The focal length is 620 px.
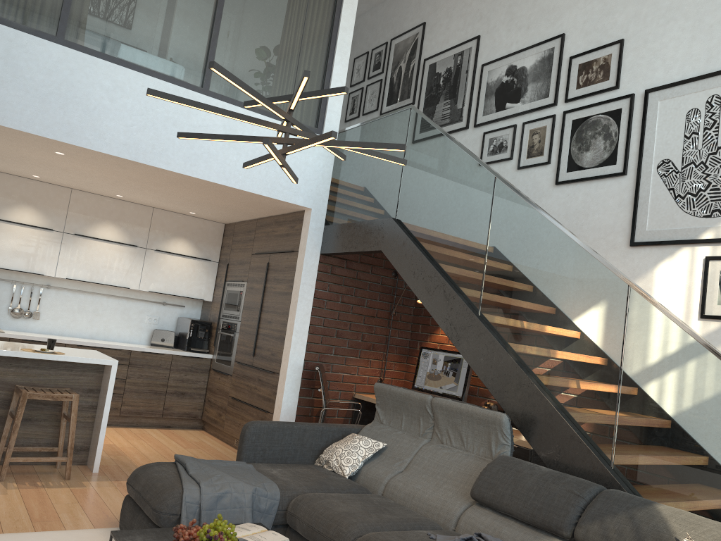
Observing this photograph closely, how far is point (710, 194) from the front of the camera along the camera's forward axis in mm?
4132

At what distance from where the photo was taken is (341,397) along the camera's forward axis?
5.97m

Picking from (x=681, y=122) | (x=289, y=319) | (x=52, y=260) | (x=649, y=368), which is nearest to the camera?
(x=649, y=368)

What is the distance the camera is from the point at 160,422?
6840mm

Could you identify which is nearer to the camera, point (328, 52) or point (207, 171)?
point (207, 171)

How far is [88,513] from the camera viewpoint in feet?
12.5

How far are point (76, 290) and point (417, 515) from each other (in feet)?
16.4

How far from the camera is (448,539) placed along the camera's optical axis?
9.50 ft

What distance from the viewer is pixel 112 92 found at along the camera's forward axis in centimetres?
480

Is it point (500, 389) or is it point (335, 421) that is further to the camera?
point (335, 421)

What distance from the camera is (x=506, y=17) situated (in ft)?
20.0

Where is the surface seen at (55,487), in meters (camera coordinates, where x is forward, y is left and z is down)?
(4.22, 2.06, 1.47)

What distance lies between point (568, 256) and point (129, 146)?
11.1 feet

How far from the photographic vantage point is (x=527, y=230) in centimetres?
387

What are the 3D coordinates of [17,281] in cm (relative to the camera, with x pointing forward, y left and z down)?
(651, 358, 11)

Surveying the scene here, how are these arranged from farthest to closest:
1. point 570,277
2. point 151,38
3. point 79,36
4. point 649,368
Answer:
point 151,38
point 79,36
point 570,277
point 649,368

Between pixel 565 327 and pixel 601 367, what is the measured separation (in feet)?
1.04

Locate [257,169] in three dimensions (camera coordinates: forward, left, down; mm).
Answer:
(5484, 906, -887)

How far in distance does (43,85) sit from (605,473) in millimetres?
4473

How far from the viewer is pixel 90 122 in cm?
472

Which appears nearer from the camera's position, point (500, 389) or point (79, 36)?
point (500, 389)

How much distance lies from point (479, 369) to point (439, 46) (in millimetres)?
4290

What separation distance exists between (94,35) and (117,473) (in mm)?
3357
